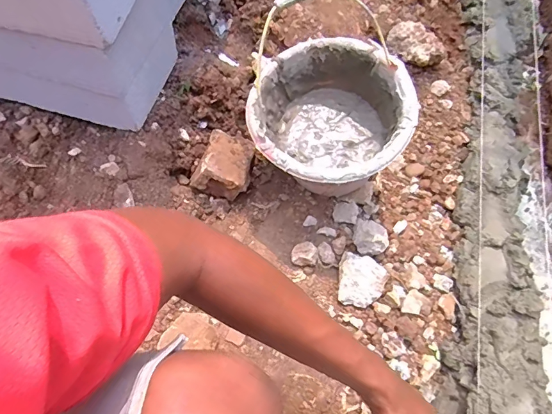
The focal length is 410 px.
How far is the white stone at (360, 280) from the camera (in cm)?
74.0
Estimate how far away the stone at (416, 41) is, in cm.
95.4
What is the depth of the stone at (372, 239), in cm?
76.9
